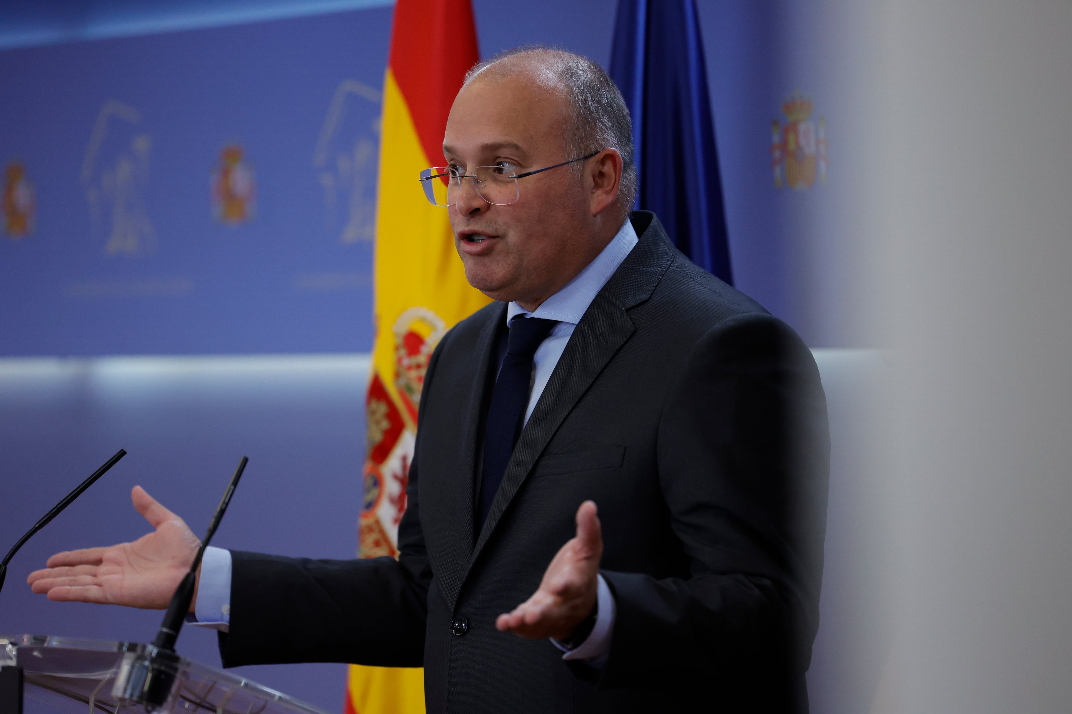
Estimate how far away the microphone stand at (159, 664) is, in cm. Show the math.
Edges: (243, 457), (137, 703)
Actual size ≈ 24.2 cm
Apparent size = √((243 - 137)² + (703 - 457)²) = 268 px
Focal length ≈ 5560 px
Depth = focal length · actual size / apparent size = 5560 · 24.2 / 268 = 502.1 cm
